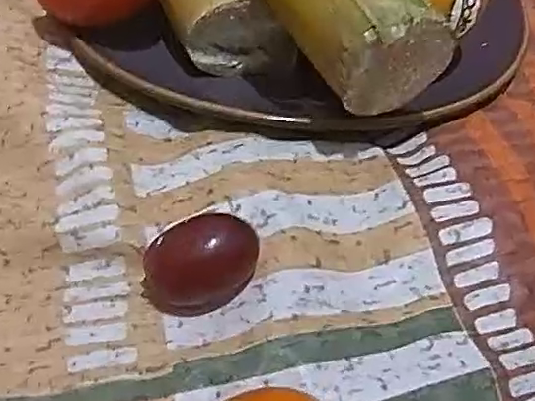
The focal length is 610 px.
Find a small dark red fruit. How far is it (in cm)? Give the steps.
Position in the image: (203, 260)
Edge pixels: (144, 263), (256, 263)
Size in pixels = 256 − 144 = 112 px
Actual size ≈ 2.6 cm
Distance = focal length × actual size ÷ size in pixels = 610 × 2.6 ÷ 112 = 14.2 cm
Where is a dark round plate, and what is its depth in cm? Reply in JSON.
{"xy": [137, 54], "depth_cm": 18.2}
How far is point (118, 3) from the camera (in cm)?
17.5
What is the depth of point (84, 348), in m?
0.139
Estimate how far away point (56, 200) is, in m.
0.157
